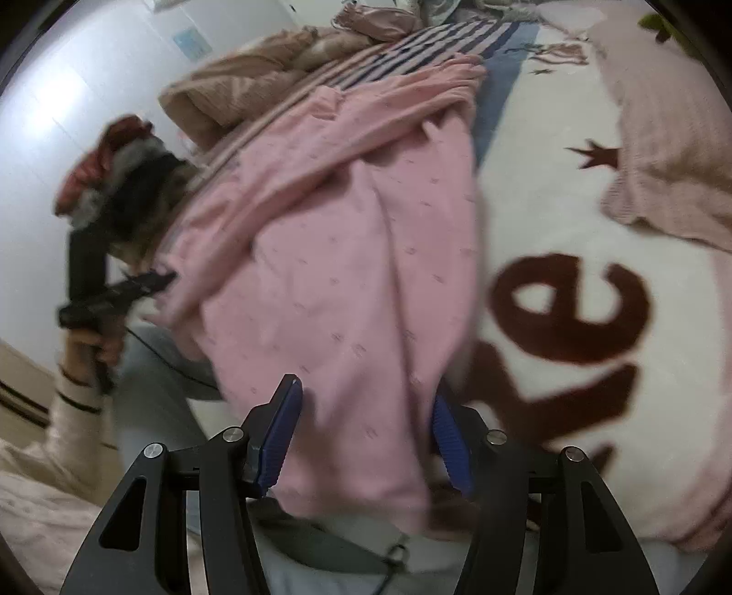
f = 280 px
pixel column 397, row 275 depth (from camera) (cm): 13.4
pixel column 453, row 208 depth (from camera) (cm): 13.5
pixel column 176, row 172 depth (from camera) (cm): 45.1
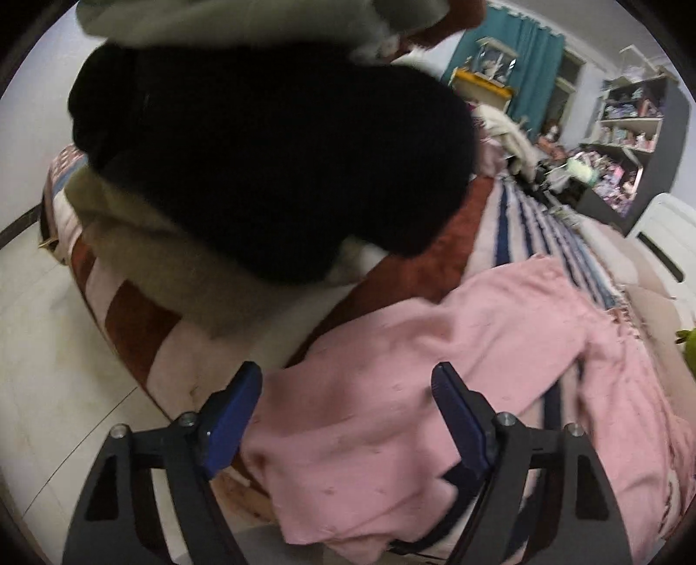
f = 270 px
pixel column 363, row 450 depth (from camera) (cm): 10.9
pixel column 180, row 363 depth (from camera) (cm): 12.6
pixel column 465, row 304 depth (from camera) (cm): 19.8
